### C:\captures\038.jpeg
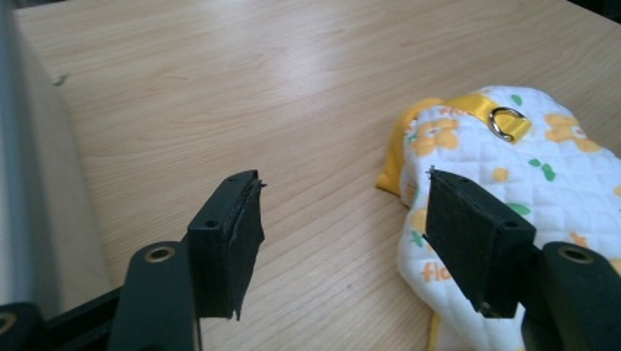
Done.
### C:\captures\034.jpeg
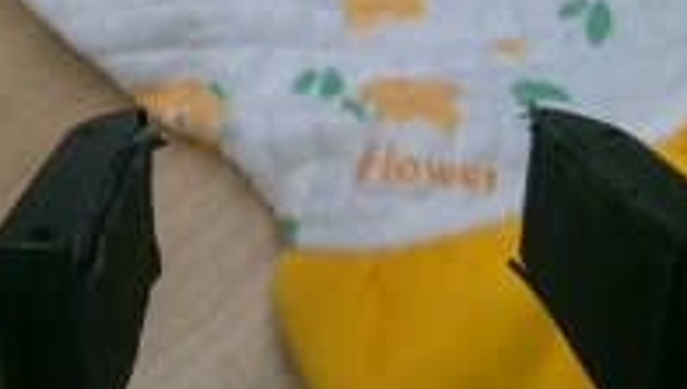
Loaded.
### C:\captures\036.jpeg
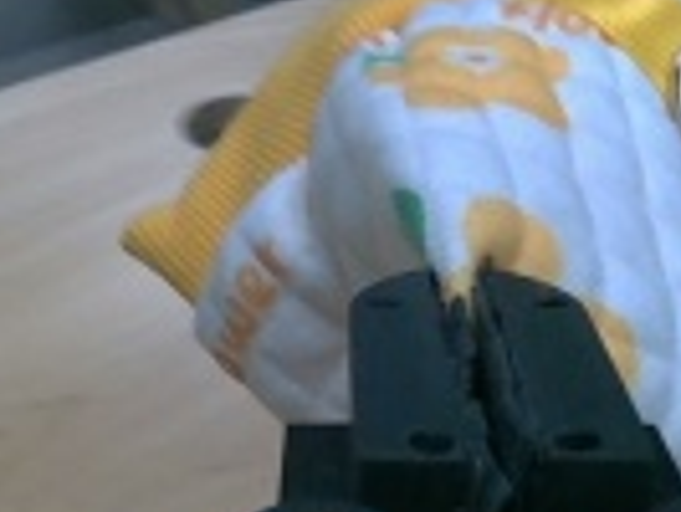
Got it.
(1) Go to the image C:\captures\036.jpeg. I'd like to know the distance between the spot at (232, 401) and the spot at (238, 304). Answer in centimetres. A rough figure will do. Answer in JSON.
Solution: {"value_cm": 19}
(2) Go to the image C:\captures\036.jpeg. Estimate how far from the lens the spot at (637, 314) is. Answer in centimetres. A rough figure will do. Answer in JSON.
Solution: {"value_cm": 13}
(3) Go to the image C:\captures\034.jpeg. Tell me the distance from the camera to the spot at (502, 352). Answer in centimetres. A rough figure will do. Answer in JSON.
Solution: {"value_cm": 15}
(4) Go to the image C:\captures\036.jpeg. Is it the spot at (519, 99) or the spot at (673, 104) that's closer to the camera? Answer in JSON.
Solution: {"value": "spot at (519, 99)"}
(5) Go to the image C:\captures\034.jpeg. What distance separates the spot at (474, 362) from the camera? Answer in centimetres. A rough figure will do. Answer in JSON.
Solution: {"value_cm": 15}
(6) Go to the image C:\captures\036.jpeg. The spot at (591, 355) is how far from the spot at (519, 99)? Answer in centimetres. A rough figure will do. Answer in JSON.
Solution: {"value_cm": 6}
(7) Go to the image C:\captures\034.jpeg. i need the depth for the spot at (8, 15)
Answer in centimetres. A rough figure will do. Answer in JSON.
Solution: {"value_cm": 20}
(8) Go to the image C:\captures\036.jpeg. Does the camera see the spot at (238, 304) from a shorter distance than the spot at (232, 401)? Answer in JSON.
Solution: {"value": true}
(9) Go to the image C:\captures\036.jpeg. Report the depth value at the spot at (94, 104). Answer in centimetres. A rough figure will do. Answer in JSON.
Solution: {"value_cm": 48}
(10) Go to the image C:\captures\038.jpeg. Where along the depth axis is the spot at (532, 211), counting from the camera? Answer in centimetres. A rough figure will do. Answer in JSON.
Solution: {"value_cm": 14}
